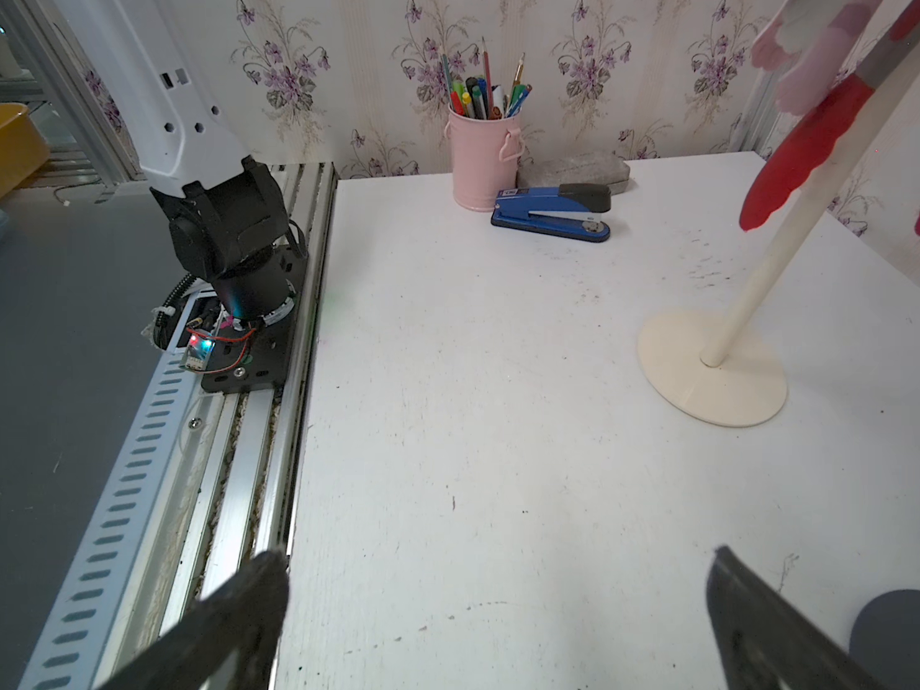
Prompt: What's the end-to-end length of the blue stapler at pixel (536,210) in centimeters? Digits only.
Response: 13.2

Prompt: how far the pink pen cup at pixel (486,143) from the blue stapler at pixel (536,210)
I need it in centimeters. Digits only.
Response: 9.8

